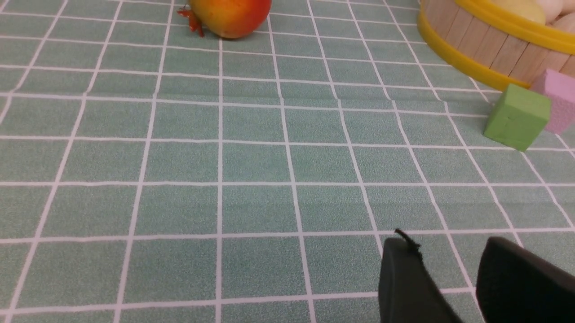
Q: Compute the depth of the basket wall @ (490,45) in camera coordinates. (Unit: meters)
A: Depth: 0.362 m.
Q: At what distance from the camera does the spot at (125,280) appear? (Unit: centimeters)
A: Close to 20.6 cm.
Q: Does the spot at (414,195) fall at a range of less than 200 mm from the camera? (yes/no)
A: no
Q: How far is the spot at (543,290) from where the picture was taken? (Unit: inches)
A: Close to 3.5 in.
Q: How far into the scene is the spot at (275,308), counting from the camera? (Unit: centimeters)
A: 20.8 cm.
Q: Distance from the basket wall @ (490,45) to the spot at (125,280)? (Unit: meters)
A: Estimated: 0.346 m.
